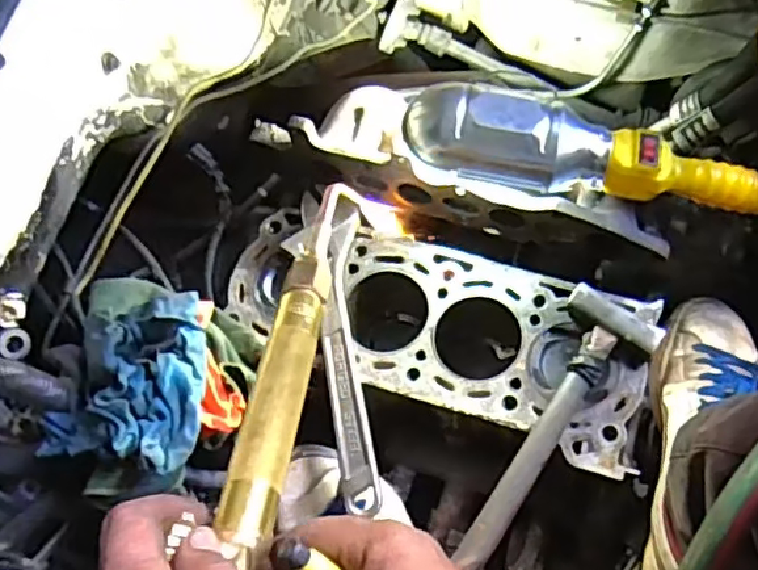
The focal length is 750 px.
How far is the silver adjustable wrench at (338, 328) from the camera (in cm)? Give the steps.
Opposite edges: (338, 183), (359, 515)
Actual span across the line of sight ≈ 27.9 cm
Span in the image = sqrt((359 - 338)^2 + (515 - 183)^2) = 333 px
Depth = focal length * actual span / span in the image = 750 * 27.9 / 333 = 62.8 cm
